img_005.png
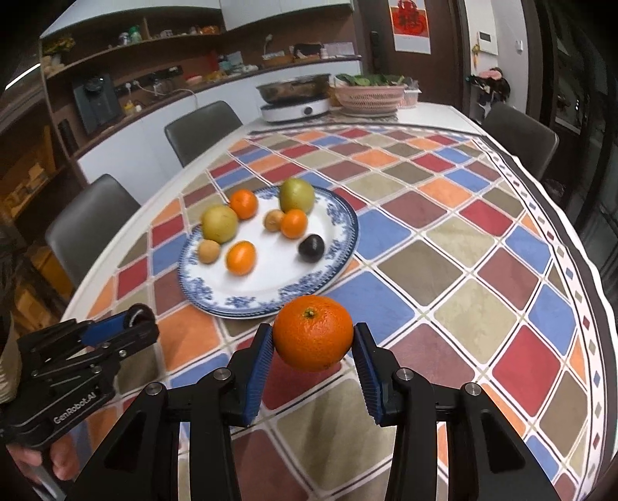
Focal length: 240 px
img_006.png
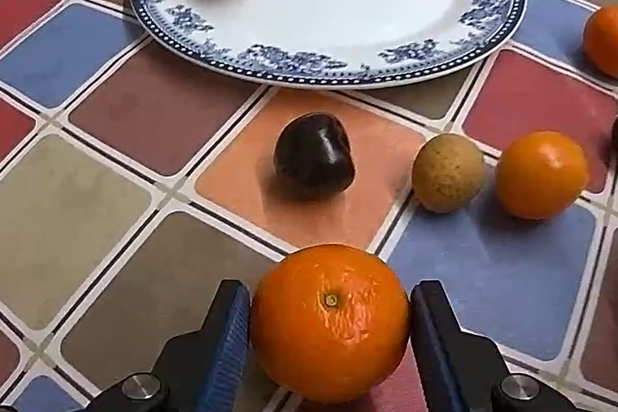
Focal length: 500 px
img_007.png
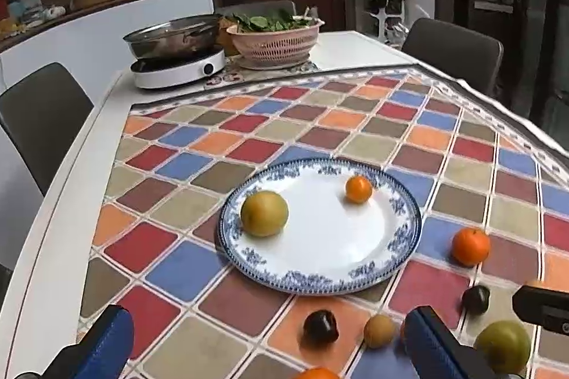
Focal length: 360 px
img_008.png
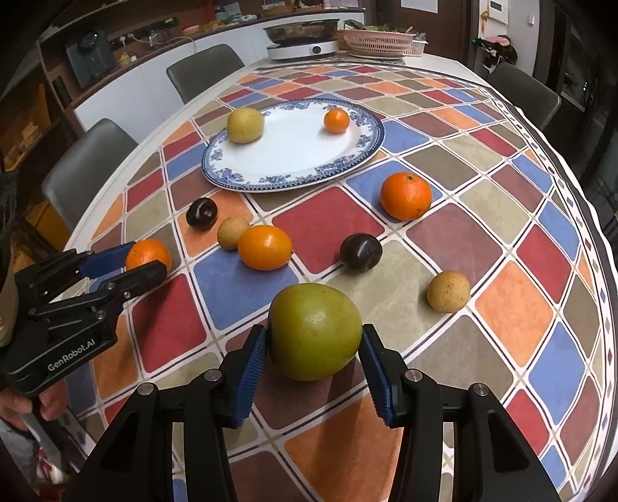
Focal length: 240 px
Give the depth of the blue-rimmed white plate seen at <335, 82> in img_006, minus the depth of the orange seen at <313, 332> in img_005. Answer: 9.2 centimetres.
